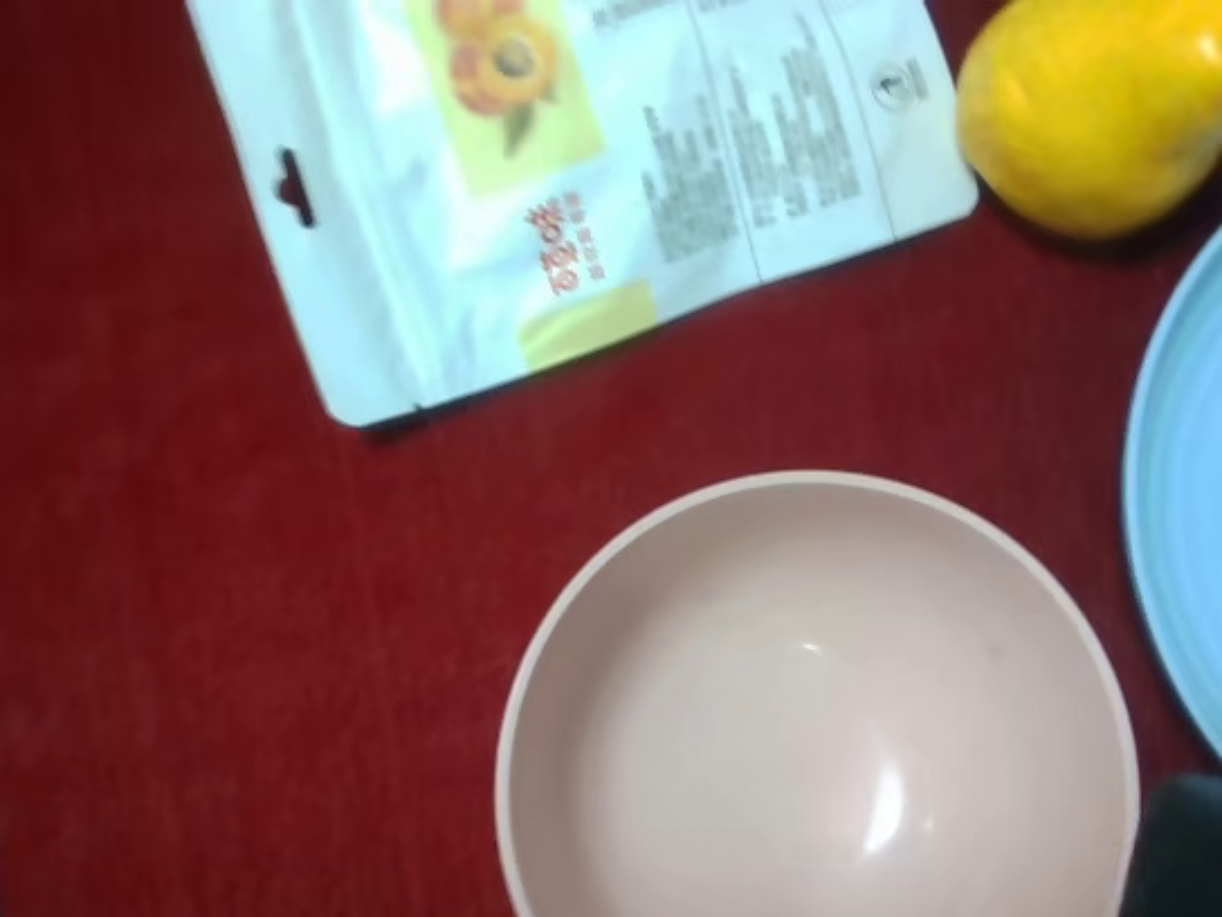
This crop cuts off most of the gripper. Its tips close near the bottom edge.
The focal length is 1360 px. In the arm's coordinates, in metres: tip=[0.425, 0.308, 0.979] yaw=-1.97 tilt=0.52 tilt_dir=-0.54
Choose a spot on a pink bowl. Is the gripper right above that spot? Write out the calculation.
Pink bowl: pixel (818, 776)
Spot straight below the gripper: (450, 753)
Gap right in the picture ≈ 0.101 m
Gap up in the picture ≈ -0.006 m
Picture right, in the arm's axes = (cos(yaw), sin(yaw)) = (cos(-1.97), sin(-1.97)) = (-0.389, -0.921)
Picture up, in the arm's axes = (-sin(yaw), cos(yaw)) = (0.921, -0.389)
Move = gap right × picture right + gap up × picture up = 0.101 × (-0.389, -0.921) + (-0.006) × (0.921, -0.389) = (-0.045, -0.091) m
Goal = tip + move = (0.425, 0.308) + (-0.045, -0.091) = (0.380, 0.217) m
Distance to move = √((-0.045)² + (-0.091)²) = 0.102 m
Lined up (within 0.02 m)? 0.102 ≥ 0.02, so no
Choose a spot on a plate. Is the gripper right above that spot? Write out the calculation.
Plate: pixel (1175, 493)
Spot straight below the gripper: (450, 753)
Gap right in the picture ≈ 0.206 m
Gap up in the picture ≈ 0.073 m
Picture right, in the arm's axes = (cos(yaw), sin(yaw)) = (cos(-1.97), sin(-1.97)) = (-0.389, -0.921)
Picture up, in the arm's axes = (-sin(yaw), cos(yaw)) = (0.921, -0.389)
Move = gap right × picture right + gap up × picture up = 0.206 × (-0.389, -0.921) + 0.073 × (0.921, -0.389) = (-0.013, -0.218) m
Goal = tip + move = (0.425, 0.308) + (-0.013, -0.218) = (0.412, 0.090) m
Distance to move = √((-0.013)² + (-0.218)²) = 0.218 m
Lined up (within 0.02 m)? 0.218 ≥ 0.02, so no
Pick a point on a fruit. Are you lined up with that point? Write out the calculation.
Fruit: pixel (1101, 100)
Spot straight below the gripper: (450, 753)
Gap right in the picture ≈ 0.164 m
Gap up in the picture ≈ 0.166 m
Picture right, in the arm's axes = (cos(yaw), sin(yaw)) = (cos(-1.97), sin(-1.97)) = (-0.389, -0.921)
Picture up, in the arm's axes = (-sin(yaw), cos(yaw)) = (0.921, -0.389)
Move = gap right × picture right + gap up × picture up = 0.164 × (-0.389, -0.921) + 0.166 × (0.921, -0.389) = (0.089, -0.216) m
Goal = tip + move = (0.425, 0.308) + (0.089, -0.216) = (0.514, 0.092) m
Distance to move = √(0.089² + (-0.216)²) = 0.234 m
Lined up (within 0.02 m)? 0.234 ≥ 0.02, so no
